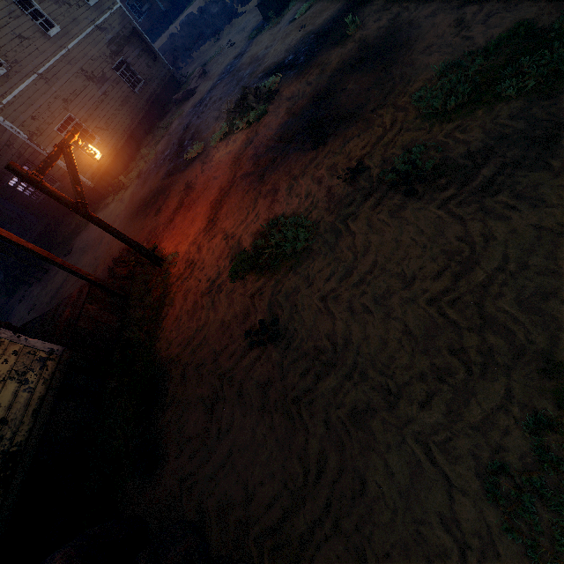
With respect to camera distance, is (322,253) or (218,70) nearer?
(322,253)

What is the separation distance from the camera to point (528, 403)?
7.70ft

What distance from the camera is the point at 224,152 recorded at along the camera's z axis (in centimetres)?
905

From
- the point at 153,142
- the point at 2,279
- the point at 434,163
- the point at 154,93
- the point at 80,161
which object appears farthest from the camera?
the point at 2,279

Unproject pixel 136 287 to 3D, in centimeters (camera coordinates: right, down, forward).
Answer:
(-388, 15, 750)

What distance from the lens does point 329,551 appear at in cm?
255

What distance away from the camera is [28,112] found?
12508 millimetres

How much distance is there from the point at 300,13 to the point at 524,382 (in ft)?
51.0

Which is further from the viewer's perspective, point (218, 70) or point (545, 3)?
point (218, 70)

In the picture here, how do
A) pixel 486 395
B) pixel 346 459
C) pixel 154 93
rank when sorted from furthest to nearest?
pixel 154 93, pixel 346 459, pixel 486 395

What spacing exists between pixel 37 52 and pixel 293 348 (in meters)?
18.9

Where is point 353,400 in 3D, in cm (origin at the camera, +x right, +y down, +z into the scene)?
(79, 130, 310)

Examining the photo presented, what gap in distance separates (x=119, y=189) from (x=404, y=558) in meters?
16.2

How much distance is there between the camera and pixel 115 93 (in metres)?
16.1

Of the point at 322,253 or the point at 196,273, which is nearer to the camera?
the point at 322,253

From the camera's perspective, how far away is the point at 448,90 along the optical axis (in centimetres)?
467

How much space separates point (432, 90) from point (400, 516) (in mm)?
6214

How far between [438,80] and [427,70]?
52cm

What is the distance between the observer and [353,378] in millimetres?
3215

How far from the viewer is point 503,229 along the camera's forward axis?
313 centimetres

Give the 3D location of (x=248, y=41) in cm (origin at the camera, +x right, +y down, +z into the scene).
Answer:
(-188, -1331, 1563)

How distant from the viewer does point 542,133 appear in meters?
3.44

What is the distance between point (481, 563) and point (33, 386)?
6.41 m
